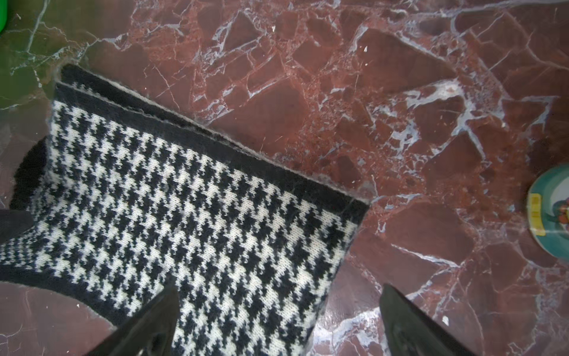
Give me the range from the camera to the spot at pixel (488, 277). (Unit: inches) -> 6.9 inches.
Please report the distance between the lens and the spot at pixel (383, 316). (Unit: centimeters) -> 9.3 centimeters.
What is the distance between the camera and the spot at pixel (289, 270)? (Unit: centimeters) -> 18.7 centimeters.
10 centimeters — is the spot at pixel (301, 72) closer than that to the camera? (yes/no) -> No.
